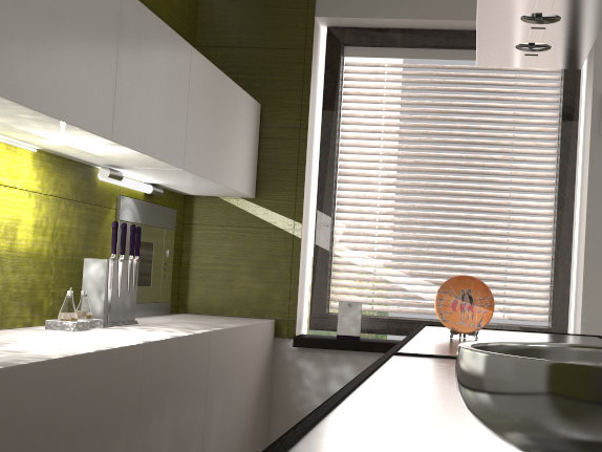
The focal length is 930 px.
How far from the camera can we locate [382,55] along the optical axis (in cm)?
441

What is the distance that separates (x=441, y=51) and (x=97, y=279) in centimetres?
208

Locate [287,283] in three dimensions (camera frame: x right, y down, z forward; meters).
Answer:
(-0.06, 0.26, 4.24)

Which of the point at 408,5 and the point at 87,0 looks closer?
the point at 87,0

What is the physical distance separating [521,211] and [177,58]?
6.21ft

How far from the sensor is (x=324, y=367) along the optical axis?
4188 mm

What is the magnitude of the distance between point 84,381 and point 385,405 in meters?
1.15

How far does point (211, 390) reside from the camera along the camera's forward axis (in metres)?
3.24

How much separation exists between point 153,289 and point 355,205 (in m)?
1.05

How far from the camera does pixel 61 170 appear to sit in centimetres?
307

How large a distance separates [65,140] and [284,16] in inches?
75.4

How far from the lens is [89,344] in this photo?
2.41 m

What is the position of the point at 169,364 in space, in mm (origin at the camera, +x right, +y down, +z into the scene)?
(-388, 410, 2775)

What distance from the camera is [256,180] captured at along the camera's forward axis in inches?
169

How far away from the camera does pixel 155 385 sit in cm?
266

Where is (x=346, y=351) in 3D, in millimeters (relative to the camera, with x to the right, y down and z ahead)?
(206, 567, 4176)

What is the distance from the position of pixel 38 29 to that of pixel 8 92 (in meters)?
0.20

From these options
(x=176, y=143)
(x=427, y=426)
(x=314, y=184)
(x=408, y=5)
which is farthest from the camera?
(x=314, y=184)

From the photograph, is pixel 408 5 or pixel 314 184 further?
pixel 314 184

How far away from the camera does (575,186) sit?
165 inches

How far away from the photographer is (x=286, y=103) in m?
4.29

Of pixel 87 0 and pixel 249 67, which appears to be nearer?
pixel 87 0

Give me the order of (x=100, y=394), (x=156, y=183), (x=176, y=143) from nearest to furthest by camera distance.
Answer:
(x=100, y=394) → (x=176, y=143) → (x=156, y=183)
